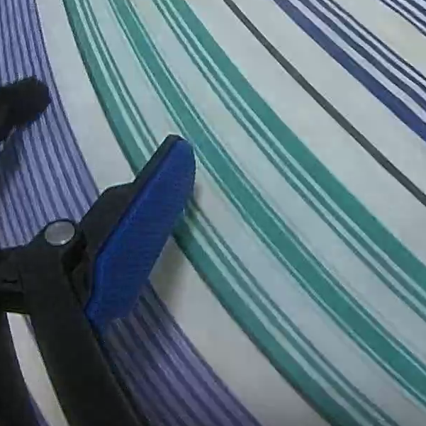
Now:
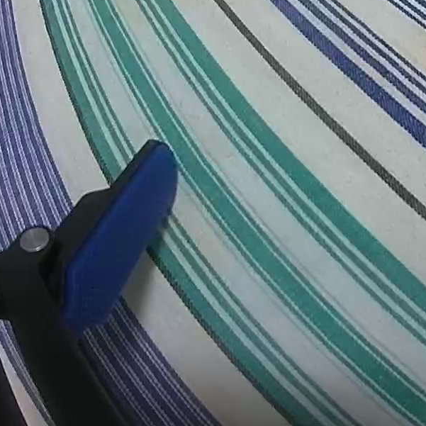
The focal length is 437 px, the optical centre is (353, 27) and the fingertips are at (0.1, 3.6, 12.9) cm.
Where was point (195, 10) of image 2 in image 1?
[205, 7]
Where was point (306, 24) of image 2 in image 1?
[304, 19]
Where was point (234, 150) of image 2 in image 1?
[243, 132]
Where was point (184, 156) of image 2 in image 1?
[201, 142]
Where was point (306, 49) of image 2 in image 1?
[305, 41]
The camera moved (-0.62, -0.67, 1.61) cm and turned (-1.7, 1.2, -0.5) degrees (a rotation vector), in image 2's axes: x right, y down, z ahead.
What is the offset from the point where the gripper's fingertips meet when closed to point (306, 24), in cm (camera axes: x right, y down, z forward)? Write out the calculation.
Match in image 1: (304, 19)
Lens distortion: small
With the camera's turn undone = (304, 19) rotated by (1.7, -1.2, 0.5) degrees = (295, 6)
Shift in y = 6 - 24 = -18 px
Pixels from centre = 6 - 27 = -21 px
Depth = (focal length * move down - pixels from centre * move ahead) / shift = (437 * (-0.67) - (-21) * 1.61) / (-18) = (-292.79 - (-33.81)) / (-18) = -258.98 / (-18) = 14.4 cm
Right of the camera = (x - centre x) * depth / focal length = (306 - 353) * 14.4 / 437 = -1.5 cm
Down from the camera = (y - centre y) * depth / focal length = (24 - 27) * 14.4 / 437 = -0.1 cm
Offset = (right, down, depth) - fingertips = (-1.5, -0.1, 14.4) - (0.1, 3.6, 12.9) = (-1.6, -3.7, 1.5) cm
Between the fingers? no
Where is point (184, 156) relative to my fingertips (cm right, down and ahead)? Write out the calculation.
Match in image 1: (201, 142)
Lens distortion: too large to triangulate
Estimated depth: about 11.3 cm
Right of the camera: about -4.8 cm
Down from the camera: about 3.7 cm
Offset = (right, down, depth) - fingertips = (-4.8, 3.7, 11.3) - (0.1, 3.6, 12.9) = (-4.9, 0.1, -1.6) cm
Between the fingers? maybe
